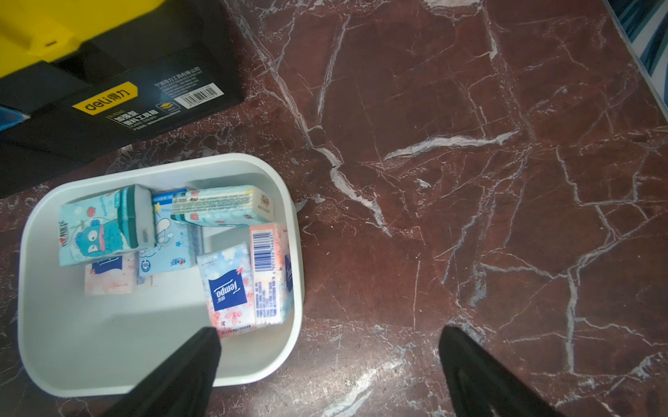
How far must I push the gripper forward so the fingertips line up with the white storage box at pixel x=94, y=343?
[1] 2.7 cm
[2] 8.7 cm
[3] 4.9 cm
2
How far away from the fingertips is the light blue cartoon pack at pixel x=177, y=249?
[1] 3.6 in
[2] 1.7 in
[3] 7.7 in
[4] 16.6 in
3
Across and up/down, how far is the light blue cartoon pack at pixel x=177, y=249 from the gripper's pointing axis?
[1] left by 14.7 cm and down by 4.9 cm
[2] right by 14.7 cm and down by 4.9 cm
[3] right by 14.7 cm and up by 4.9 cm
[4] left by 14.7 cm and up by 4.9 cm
1
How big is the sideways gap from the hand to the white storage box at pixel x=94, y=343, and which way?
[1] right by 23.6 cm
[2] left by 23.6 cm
2
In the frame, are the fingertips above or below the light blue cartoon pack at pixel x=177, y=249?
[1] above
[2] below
2
